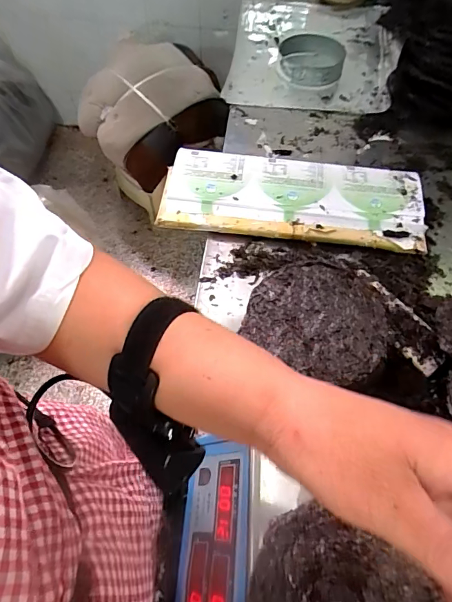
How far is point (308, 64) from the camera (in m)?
1.09
